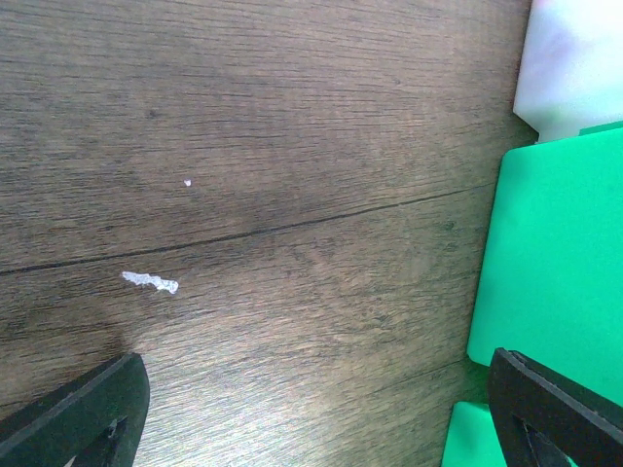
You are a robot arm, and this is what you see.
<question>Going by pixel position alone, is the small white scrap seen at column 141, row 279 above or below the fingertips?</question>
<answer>Above.</answer>
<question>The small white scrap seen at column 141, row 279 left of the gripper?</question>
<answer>Yes.</answer>
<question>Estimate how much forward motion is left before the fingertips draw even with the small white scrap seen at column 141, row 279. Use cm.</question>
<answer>1.6 centimetres.</answer>
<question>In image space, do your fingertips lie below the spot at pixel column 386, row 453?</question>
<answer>No.</answer>
